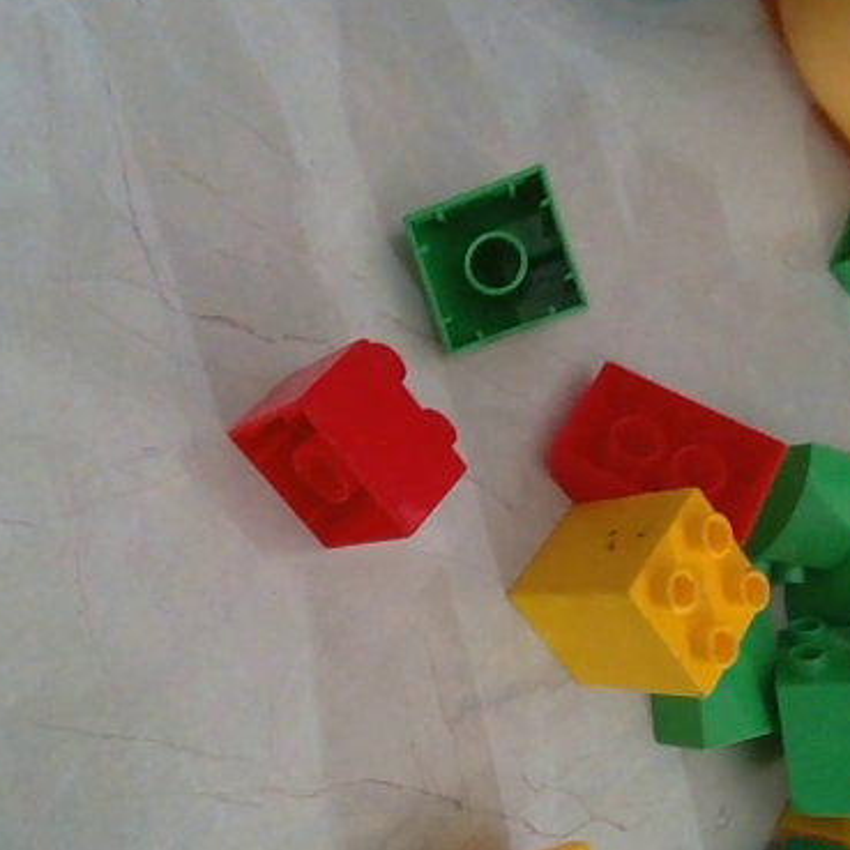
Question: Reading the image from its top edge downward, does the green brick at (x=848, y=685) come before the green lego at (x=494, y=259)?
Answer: no

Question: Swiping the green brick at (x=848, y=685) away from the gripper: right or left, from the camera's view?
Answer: right

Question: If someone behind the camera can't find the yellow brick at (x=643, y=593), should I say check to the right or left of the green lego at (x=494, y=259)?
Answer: right

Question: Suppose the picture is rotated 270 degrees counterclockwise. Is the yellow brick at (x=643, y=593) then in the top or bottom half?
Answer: bottom

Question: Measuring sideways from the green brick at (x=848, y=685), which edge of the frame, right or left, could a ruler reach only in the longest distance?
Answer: left

